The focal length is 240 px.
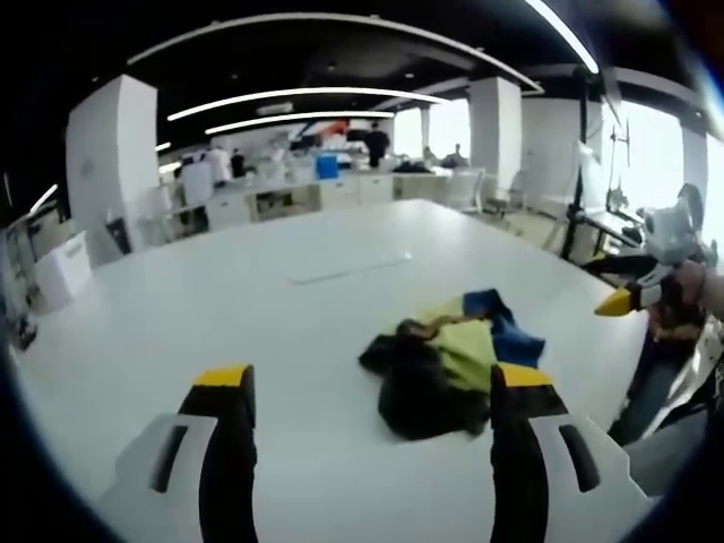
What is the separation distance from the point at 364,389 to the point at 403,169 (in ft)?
9.089

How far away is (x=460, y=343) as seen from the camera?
10.76 inches

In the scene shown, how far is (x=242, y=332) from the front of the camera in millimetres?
361

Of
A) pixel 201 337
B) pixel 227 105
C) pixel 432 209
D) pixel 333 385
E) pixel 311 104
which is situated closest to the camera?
pixel 333 385

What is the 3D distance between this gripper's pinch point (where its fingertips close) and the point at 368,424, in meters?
0.161

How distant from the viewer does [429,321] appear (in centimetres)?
32.2

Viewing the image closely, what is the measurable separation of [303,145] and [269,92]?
177.4 centimetres

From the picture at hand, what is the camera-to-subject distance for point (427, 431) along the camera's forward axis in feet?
0.673

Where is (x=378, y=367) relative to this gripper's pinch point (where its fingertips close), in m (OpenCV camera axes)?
(0.013, 0.085, 0.179)

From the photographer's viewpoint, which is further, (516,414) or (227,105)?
(227,105)

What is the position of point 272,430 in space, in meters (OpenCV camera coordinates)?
(-0.113, 0.187, 0.210)

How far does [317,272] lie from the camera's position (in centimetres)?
54.9

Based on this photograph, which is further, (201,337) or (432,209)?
(432,209)

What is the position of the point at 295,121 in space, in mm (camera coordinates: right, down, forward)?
(-2170, -4188, 5813)

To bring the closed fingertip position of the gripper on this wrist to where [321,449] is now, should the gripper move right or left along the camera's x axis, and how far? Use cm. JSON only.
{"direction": "left", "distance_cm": 4.9}

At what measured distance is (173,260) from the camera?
2.110 ft

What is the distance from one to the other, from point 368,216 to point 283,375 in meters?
0.773

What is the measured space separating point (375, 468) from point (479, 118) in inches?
199.60

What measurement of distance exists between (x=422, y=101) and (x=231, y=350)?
7006mm

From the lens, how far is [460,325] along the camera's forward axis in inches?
12.27

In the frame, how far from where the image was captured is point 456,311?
36.5 cm

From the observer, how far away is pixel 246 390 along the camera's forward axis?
81mm

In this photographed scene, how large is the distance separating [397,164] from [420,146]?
3749 mm

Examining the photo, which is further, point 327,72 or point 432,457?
point 327,72

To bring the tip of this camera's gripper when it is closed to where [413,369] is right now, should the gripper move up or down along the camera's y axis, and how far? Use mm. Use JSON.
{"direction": "down", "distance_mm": 64}

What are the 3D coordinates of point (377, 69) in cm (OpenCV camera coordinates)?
(12.7, -387.3, 356.2)

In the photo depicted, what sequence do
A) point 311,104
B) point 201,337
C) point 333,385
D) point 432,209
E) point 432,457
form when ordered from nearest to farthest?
1. point 432,457
2. point 333,385
3. point 201,337
4. point 432,209
5. point 311,104
